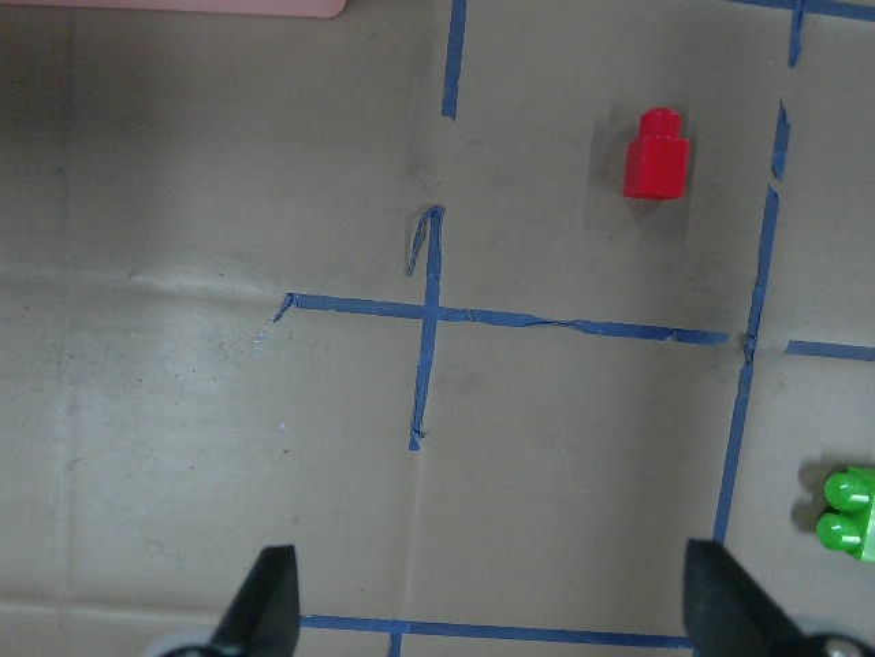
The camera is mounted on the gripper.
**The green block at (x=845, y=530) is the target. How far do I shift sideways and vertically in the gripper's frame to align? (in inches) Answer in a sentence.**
To center the green block at (x=845, y=530) on the tool axis, the gripper moves 11.2 inches right and 4.9 inches down.

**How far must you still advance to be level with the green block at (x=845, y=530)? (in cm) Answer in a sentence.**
Along where the gripper points, the separation between its tips and the green block at (x=845, y=530) is 29.3 centimetres.

